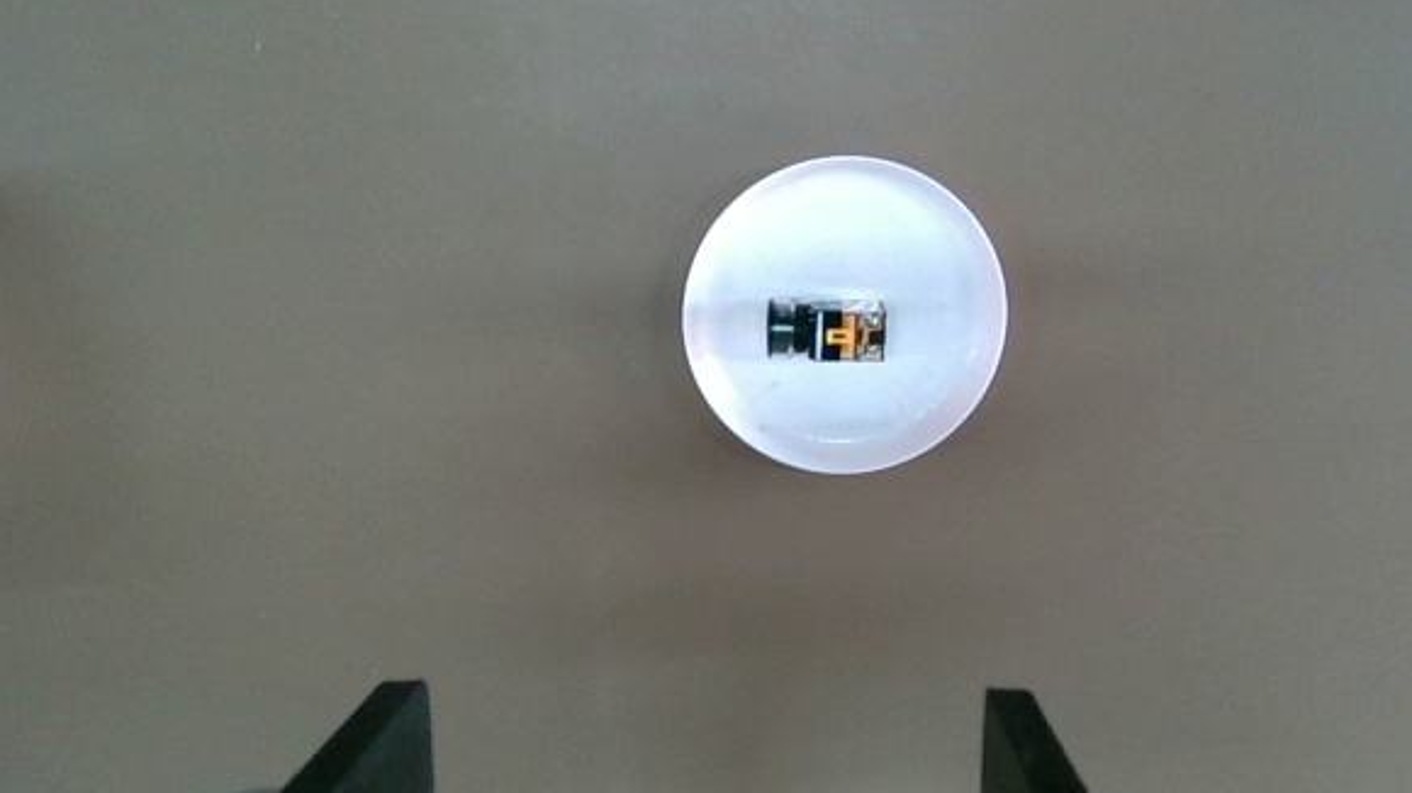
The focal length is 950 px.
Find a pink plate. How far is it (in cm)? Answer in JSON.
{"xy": [931, 244], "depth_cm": 54.4}
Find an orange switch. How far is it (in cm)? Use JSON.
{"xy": [828, 334], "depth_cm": 52.9}
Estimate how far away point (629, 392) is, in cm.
56.9
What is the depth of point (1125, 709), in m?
0.622
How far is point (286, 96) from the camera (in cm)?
52.4
